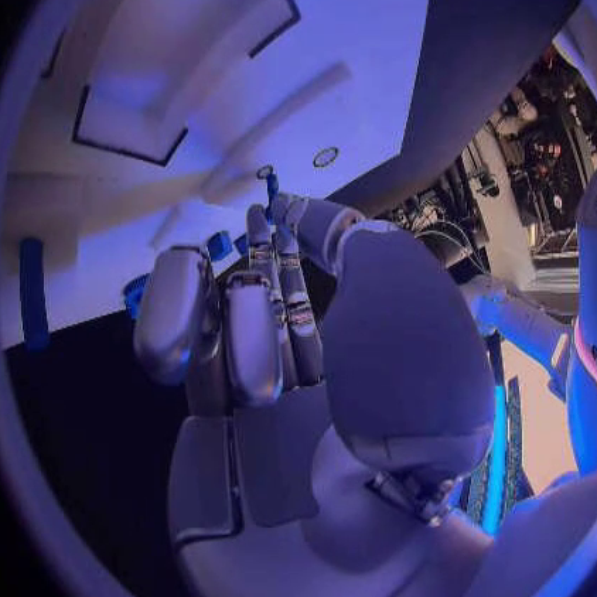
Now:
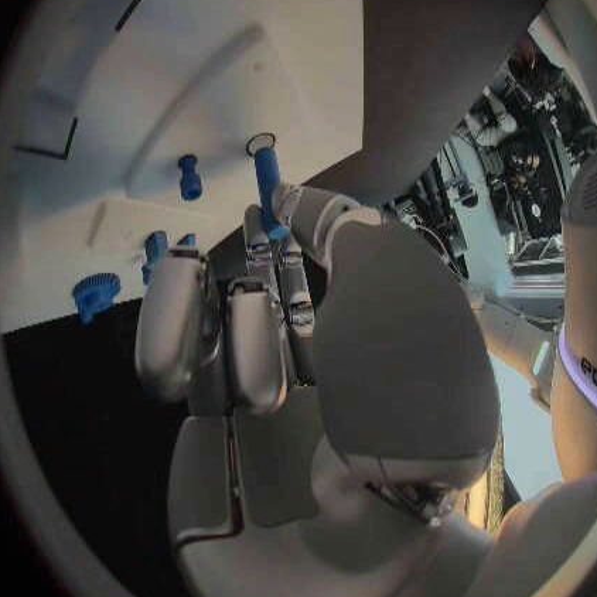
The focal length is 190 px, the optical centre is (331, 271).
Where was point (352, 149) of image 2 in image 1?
[392, 154]
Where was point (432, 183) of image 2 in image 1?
[455, 175]
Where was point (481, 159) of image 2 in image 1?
[502, 148]
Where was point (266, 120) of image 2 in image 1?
[334, 138]
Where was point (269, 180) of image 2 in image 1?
moved
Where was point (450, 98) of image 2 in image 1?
[477, 107]
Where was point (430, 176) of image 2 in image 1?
[454, 169]
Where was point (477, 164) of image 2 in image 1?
[498, 153]
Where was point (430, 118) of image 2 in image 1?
[459, 124]
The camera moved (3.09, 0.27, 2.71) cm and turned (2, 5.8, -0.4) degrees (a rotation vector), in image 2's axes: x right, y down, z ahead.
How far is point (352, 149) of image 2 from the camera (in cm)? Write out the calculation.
Match in image 1: (392, 154)
Lens distortion: too large to triangulate
Depth ≈ 20.0 cm
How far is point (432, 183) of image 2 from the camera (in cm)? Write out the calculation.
Match in image 1: (455, 175)
Lens distortion: too large to triangulate
Depth ≈ 50.0 cm
